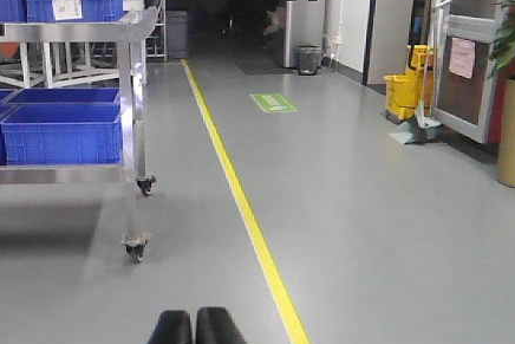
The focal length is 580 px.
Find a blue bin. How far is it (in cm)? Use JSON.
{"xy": [45, 134], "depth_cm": 182.8}
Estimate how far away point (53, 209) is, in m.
2.55
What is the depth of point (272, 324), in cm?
172.0
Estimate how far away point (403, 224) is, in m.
2.44
